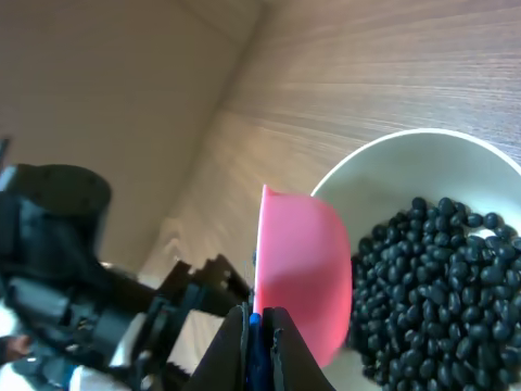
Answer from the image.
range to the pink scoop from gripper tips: 27 mm
